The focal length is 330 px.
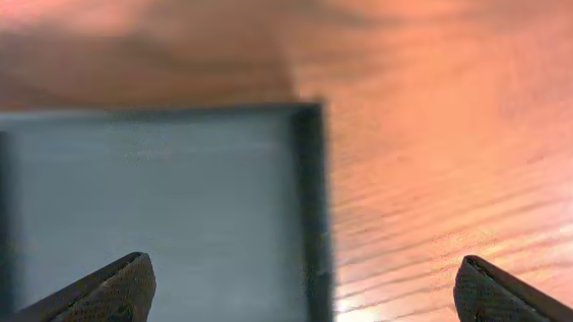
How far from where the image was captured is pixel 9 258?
206mm

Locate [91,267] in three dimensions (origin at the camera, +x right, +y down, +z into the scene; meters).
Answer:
(-0.121, 0.066, 0.211)

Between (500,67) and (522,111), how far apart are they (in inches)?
1.45

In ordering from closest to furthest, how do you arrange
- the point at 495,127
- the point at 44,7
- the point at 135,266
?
the point at 135,266
the point at 44,7
the point at 495,127

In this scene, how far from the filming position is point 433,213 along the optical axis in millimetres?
231

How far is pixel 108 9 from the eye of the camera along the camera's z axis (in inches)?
8.07

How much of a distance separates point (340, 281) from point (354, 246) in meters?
0.03

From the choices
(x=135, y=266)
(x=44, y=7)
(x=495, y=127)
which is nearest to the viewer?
(x=135, y=266)

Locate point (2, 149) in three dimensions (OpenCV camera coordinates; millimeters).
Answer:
(-169, -7, 203)

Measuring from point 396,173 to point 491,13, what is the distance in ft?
0.45

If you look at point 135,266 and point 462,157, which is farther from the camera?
point 462,157

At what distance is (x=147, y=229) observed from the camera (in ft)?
0.70

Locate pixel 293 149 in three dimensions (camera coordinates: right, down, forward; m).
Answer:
(0.005, -0.007, 0.219)

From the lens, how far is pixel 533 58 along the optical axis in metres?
0.23

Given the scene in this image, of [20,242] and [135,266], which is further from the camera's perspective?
[20,242]

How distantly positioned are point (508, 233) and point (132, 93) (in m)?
0.28

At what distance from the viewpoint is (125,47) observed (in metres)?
0.21

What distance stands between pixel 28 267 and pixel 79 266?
0.03 metres

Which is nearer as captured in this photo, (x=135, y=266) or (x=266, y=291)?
(x=135, y=266)

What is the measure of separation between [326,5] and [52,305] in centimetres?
21.4

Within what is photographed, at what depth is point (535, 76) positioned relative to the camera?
0.23 metres

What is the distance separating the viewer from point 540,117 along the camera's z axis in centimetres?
23.6

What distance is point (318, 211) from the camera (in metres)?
0.22
